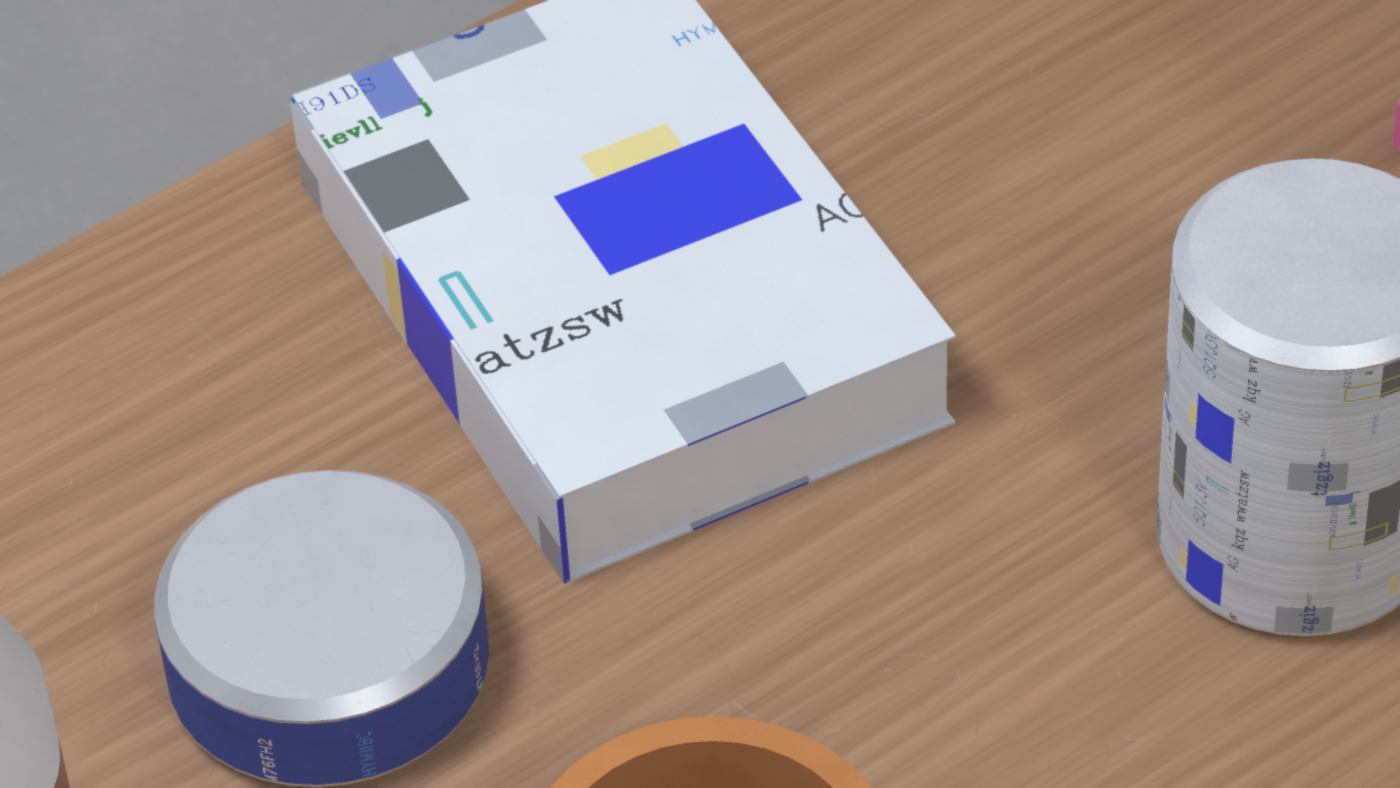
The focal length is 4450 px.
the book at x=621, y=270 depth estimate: 48 inches.
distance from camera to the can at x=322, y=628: 45 inches.
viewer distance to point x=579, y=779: 43 inches.
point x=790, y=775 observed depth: 43 inches.
